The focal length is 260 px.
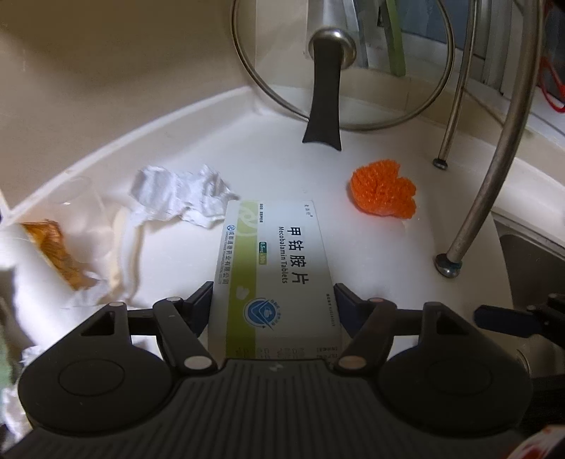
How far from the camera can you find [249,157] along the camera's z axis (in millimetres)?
337

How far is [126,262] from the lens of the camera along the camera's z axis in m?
0.199

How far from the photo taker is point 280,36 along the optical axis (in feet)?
1.275

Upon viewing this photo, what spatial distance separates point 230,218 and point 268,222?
27mm

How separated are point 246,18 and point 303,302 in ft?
1.492

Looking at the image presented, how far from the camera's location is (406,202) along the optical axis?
0.766 feet

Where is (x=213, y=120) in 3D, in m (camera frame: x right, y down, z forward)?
(-0.096, -0.160, 0.377)

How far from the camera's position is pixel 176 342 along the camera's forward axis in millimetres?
70

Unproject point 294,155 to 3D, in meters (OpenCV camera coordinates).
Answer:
(0.027, -0.091, 0.345)

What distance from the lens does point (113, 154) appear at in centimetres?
24.2

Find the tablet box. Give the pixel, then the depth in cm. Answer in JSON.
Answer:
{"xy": [275, 279], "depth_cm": 14.3}

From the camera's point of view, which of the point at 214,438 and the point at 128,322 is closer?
the point at 214,438

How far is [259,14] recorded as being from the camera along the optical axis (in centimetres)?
37.0

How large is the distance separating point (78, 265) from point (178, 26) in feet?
0.990

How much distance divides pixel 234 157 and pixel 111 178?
6.34 inches

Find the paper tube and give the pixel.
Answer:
[32,282]

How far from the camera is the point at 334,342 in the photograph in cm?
11.4

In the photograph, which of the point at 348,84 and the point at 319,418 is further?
the point at 348,84

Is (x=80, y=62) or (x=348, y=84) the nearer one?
(x=80, y=62)
